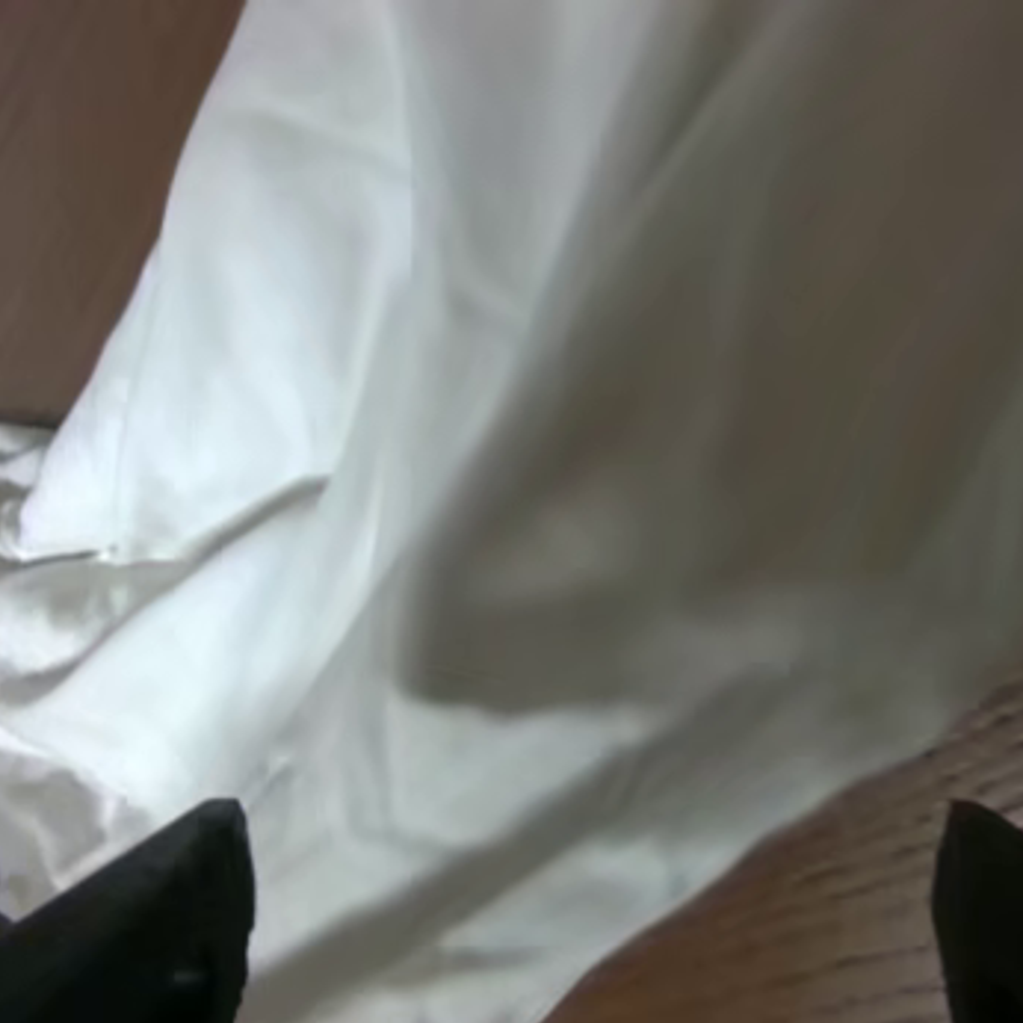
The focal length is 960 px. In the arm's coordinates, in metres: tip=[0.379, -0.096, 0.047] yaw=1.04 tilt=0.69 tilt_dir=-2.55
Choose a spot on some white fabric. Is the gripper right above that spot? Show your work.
White fabric: pixel (690, 335)
Spot straight below the gripper: (831, 719)
Gap right in the picture ≈ -0.022 m
Gap up in the picture ≈ 0.055 m
Picture right, in the arm's axes = (cos(yaw), sin(yaw)) = (cos(1.04), sin(1.04)) = (0.506, 0.862)
Picture up, in the arm's axes = (-sin(yaw), cos(yaw)) = (-0.862, 0.506)
Move = gap right * picture right + gap up * picture up = -0.022 * (0.506, 0.862) + 0.055 * (-0.862, 0.506) = (-0.059, 0.009) m
Target = tip + move = (0.379, -0.096) + (-0.059, 0.009) = (0.320, -0.087) m
Length of the move = sqrt((-0.059)^2 + 0.009^2) = 0.060 m
Lined up (within 0.02 m)? 0.060 >= 0.02, so no
